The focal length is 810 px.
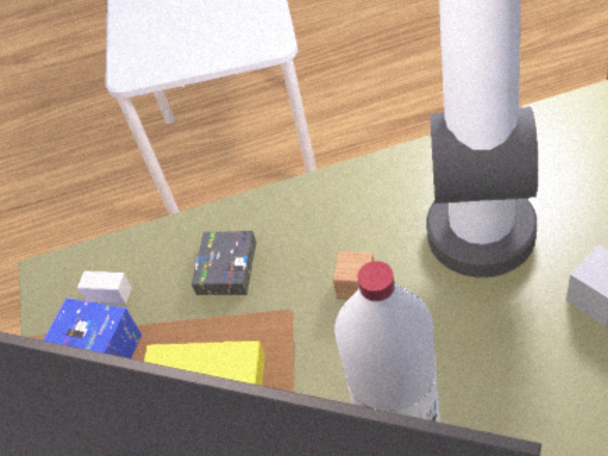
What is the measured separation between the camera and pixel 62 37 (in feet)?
9.060

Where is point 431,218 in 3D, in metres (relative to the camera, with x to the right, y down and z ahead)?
(0.165, -0.012, 1.041)

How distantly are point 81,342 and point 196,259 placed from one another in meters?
0.202

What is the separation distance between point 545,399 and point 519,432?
0.051m

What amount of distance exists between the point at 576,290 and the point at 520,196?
0.436ft

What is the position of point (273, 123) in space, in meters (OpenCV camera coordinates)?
(-0.088, -0.300, 2.323)

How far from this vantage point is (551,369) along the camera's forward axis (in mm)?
920

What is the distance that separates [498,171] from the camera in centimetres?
88.9

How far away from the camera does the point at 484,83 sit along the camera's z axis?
837 millimetres

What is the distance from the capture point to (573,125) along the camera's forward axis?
115.0cm

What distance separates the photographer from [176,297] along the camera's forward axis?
107.3cm

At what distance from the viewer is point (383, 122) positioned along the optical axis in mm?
2254

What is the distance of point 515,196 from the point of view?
3.008 ft

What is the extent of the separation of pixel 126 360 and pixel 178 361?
48.4cm

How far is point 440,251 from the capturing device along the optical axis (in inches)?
39.82

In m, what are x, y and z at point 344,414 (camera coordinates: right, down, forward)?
(0.022, 0.103, 0.445)
